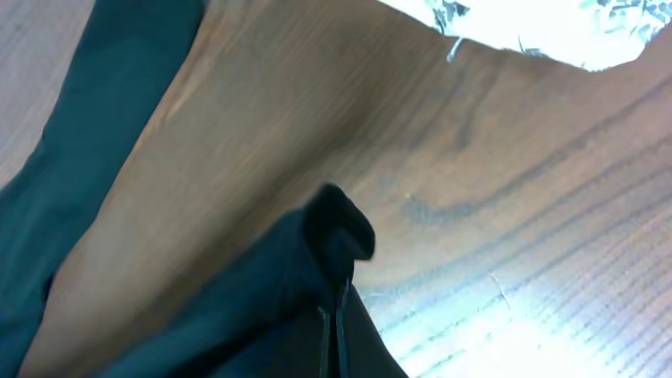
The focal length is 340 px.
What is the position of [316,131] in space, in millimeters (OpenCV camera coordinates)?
(-12, -40, 244)

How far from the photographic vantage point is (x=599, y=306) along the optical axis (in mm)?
193

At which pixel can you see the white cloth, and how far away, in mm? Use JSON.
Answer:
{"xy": [526, 25], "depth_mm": 183}

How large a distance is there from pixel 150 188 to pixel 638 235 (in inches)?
13.36

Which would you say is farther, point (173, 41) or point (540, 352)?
point (173, 41)

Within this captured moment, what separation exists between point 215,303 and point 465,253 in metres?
0.187

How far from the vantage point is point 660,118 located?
0.612 feet

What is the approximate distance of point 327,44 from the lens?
0.243 m

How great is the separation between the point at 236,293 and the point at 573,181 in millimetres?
238

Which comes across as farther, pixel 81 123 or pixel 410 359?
pixel 81 123

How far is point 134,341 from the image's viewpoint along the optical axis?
0.286 metres

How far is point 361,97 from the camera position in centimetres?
23.5

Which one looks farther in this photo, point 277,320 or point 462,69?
point 277,320

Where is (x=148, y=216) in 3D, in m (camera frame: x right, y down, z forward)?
(-0.155, 0.025, 0.285)

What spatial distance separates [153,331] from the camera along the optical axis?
0.922 feet

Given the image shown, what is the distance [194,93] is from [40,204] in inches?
7.58

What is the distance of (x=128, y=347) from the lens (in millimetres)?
289

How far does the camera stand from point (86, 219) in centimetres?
30.4
